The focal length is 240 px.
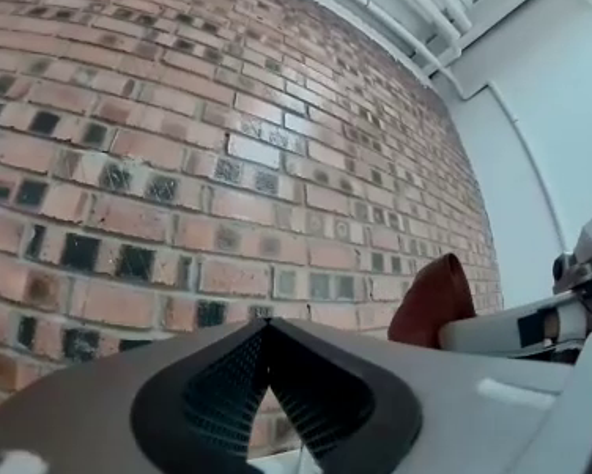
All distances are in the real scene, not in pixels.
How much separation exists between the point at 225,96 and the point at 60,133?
1.060 ft

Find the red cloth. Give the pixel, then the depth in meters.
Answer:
(436, 299), 0.185 meters

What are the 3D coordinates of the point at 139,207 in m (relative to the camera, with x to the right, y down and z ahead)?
(-0.229, -0.040, 0.300)

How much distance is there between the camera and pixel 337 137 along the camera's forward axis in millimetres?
599

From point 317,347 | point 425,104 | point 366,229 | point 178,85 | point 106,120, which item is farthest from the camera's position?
point 425,104

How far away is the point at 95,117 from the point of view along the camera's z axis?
0.28m

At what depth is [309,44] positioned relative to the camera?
67.5 cm

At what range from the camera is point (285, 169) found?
18.57 inches

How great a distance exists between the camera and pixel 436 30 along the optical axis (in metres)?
1.31

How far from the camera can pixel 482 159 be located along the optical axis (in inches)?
53.69

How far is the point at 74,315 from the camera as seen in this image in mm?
224

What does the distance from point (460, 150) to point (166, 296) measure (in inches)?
69.00

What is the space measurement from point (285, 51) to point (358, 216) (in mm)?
536

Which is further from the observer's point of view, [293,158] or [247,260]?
[293,158]

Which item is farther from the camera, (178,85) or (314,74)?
(314,74)

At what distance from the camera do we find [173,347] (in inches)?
3.16

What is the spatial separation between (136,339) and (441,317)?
34.5 cm

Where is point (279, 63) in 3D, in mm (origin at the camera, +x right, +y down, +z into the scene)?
(-34, -478, 555)
